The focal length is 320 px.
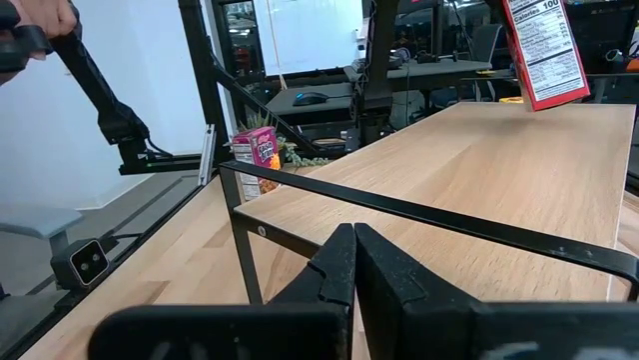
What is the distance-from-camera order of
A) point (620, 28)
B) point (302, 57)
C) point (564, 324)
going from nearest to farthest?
point (564, 324), point (620, 28), point (302, 57)

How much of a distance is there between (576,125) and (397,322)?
0.348m

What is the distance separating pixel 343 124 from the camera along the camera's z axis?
3.574 feet

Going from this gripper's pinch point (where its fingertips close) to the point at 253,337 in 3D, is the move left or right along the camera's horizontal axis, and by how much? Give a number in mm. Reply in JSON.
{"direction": "left", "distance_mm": 19}

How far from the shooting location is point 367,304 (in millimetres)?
83

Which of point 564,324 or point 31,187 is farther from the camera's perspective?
point 31,187

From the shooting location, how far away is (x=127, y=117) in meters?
0.741

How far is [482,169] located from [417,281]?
0.198 metres

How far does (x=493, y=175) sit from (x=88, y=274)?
0.458 metres

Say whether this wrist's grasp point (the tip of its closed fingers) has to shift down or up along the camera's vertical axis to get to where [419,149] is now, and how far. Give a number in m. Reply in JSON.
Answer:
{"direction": "up", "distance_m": 0.046}

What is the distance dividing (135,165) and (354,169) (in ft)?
2.410

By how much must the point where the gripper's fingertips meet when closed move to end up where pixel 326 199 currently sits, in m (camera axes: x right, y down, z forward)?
(-0.011, -0.006, 0.100)

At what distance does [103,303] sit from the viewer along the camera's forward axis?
14.63 inches

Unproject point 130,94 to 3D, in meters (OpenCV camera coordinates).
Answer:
(-1.255, -0.544, 2.048)

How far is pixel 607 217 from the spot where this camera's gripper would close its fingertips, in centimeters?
14.1

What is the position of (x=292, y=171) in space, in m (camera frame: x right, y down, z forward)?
(-0.077, -0.019, 0.712)

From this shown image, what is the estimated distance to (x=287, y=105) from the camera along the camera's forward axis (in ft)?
3.697

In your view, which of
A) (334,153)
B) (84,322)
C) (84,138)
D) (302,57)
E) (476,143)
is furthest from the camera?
(302,57)

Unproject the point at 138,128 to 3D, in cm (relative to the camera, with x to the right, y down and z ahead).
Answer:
(-45.1, -12.3, 76.8)

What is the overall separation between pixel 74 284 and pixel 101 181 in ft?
6.195

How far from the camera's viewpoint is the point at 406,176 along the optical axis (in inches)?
9.48

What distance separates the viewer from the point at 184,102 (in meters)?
2.376

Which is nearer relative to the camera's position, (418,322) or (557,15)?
(418,322)

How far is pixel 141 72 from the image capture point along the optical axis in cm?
211.0

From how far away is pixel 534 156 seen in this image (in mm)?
249

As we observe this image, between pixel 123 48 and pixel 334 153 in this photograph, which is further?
pixel 123 48

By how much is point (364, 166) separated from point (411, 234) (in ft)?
0.415
